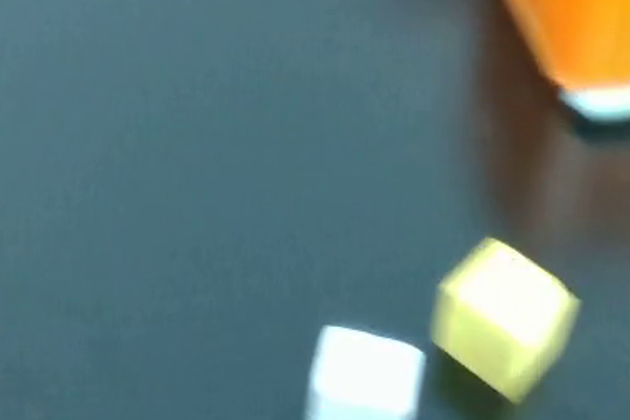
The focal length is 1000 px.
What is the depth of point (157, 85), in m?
0.50
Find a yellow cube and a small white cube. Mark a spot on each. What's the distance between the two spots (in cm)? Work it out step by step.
Yellow cube: pixel (505, 314), depth: about 37.1 cm
Small white cube: pixel (364, 384), depth: about 34.9 cm
Difference across the image: about 5.7 cm
Depth difference = 37.1 - 34.9 = 2.2 cm
Total distance = sqrt(difference across the image^2 + depth difference^2) = sqrt(5.7^2 + 2.2^2) = 6.1 cm
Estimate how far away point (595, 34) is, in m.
0.48
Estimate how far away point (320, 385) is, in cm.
35.0
